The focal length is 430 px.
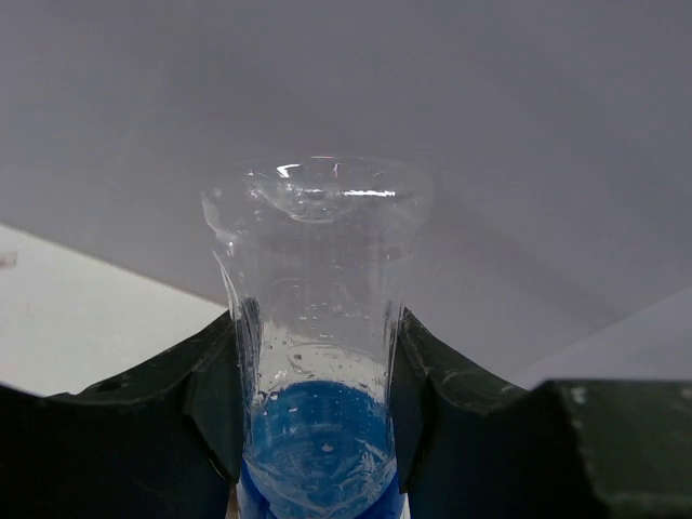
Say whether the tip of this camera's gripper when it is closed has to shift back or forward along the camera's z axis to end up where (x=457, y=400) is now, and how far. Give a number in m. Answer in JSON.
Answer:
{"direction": "back", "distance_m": 0.086}

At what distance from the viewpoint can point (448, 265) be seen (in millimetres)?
644

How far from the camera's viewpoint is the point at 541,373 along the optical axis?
2.758 feet

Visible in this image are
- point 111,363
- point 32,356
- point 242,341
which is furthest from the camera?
point 111,363

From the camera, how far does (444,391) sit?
0.071m

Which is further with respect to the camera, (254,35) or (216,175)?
(216,175)

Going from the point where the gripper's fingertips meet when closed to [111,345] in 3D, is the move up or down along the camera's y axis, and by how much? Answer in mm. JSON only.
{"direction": "down", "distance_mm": 90}

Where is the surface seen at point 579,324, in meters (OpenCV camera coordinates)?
(0.448, 0.114, 0.782)

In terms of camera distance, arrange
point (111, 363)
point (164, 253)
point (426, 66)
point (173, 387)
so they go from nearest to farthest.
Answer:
point (173, 387)
point (426, 66)
point (111, 363)
point (164, 253)

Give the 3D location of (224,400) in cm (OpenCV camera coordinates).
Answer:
(-2.7, 3.3, 10.1)

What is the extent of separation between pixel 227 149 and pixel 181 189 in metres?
0.086

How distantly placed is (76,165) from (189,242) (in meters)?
0.162

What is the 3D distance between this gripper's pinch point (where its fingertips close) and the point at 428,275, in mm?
531

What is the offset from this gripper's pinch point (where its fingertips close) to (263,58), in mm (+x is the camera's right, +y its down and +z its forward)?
(-67, -216, 262)

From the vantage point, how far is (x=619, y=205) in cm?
57.1

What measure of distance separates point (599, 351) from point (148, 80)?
2.715ft

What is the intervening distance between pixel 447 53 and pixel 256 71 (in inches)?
7.45

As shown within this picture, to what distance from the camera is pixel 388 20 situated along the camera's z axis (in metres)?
0.391

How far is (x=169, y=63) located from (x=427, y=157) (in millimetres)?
294

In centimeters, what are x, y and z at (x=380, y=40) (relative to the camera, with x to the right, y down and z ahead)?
(4.1, -21.4, 40.5)

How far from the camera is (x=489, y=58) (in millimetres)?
421

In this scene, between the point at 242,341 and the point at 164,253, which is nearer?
the point at 242,341

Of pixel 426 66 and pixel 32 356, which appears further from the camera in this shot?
pixel 32 356

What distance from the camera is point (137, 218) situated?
0.547 meters

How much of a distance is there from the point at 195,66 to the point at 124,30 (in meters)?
0.066

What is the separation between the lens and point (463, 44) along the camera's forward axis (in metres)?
0.411

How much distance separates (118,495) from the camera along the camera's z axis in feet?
0.197
